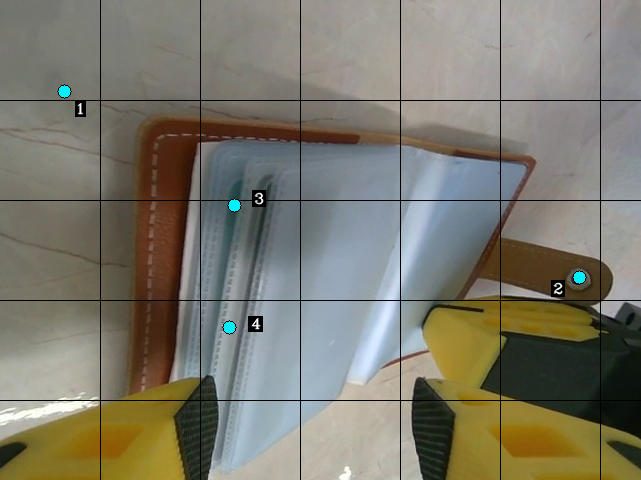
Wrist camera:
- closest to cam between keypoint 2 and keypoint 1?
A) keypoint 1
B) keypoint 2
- A
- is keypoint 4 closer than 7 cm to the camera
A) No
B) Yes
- A
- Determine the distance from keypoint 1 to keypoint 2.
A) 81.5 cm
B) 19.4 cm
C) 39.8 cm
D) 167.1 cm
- B
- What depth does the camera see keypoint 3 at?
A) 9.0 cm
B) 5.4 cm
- A
